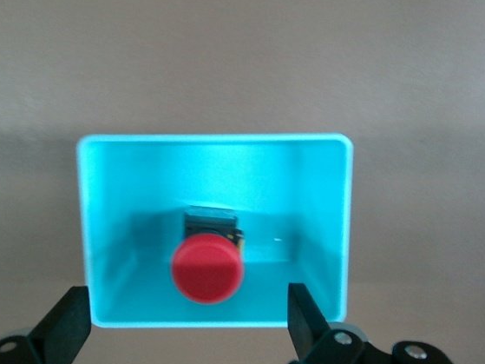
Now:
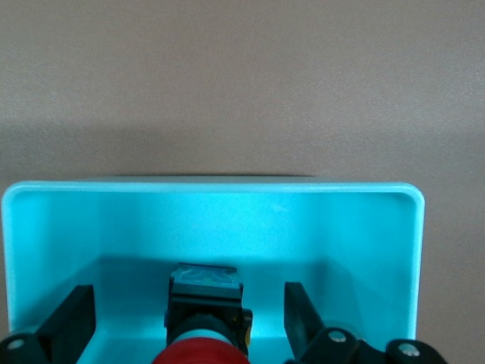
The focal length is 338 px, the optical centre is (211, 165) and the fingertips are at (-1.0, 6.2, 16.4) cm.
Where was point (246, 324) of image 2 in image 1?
[238, 238]
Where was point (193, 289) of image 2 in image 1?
[200, 218]
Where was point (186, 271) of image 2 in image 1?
[196, 210]
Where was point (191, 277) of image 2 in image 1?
[199, 212]
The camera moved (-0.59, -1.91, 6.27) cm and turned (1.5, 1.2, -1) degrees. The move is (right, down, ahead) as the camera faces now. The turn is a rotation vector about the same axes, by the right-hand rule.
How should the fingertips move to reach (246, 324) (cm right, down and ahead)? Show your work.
In image 1: (238, 238)
Lens distortion: small
With the camera's turn undone = (238, 238) rotated by (-1.5, -1.2, 1) degrees = (230, 248)
Parallax in y = 248 - 324 = -76 px
Pixels from centre = 248 - 165 = 83 px
Depth = (focal length * move down - pixels from centre * move ahead) / parallax = (338 * (-1.91) - 83 * 6.27) / (-76) = (-645.58 - 520.41) / (-76) = -1165.99 / (-76) = 15.3 cm
Right of the camera = (x - centre x) * depth / focal length = (246 - 211) * 15.3 / 338 = 1.6 cm
Down from the camera = (y - centre y) * depth / focal length = (324 - 165) * 15.3 / 338 = 7.2 cm
Offset = (right, down, depth) - fingertips = (1.6, 7.2, 15.3) - (-1.0, 6.2, 16.4) = (2.6, 1.0, -1.1) cm
Would closing now pinch that exact spot? maybe
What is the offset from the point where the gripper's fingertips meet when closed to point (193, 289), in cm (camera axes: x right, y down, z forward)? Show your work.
In image 1: (200, 218)
Lens distortion: small
With the camera's turn undone = (200, 218) rotated by (-1.5, -1.2, 1) degrees = (192, 227)
Parallax in y = 227 - 289 = -62 px
Pixels from centre = 227 - 165 = 62 px
Depth = (focal length * move down - pixels from centre * move ahead) / parallax = (338 * (-1.91) - 62 * 6.27) / (-62) = (-645.58 - 388.74) / (-62) = -1034.32 / (-62) = 16.7 cm
Right of the camera = (x - centre x) * depth / focal length = (193 - 211) * 16.7 / 338 = -0.9 cm
Down from the camera = (y - centre y) * depth / focal length = (289 - 165) * 16.7 / 338 = 6.1 cm
Offset = (right, down, depth) - fingertips = (-0.9, 6.1, 16.7) - (-1.0, 6.2, 16.4) = (0.1, -0.1, 0.3) cm
Would closing now pinch that exact spot? yes
